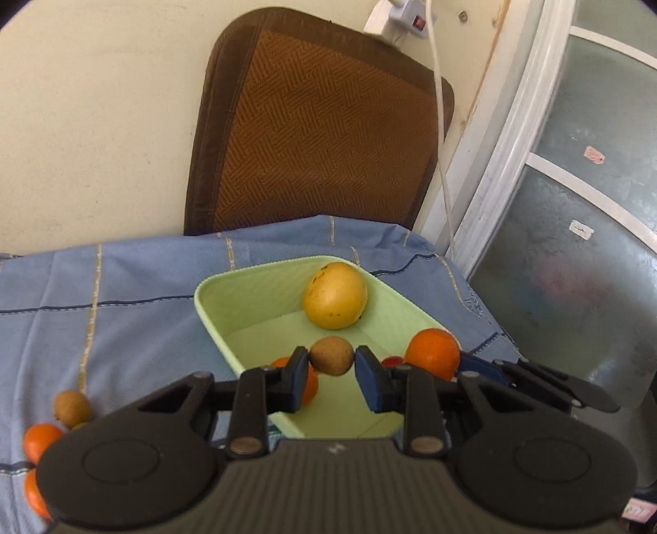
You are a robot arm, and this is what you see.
Give your best guess for how wide the yellow fruit at (336, 293) is. -> About 5.3 cm.
What's the distance to the light green tray at (251, 312) from the camera position? -> About 26.1 cm.
depth of the blue cloth at (147, 338) -> About 21.1 cm.
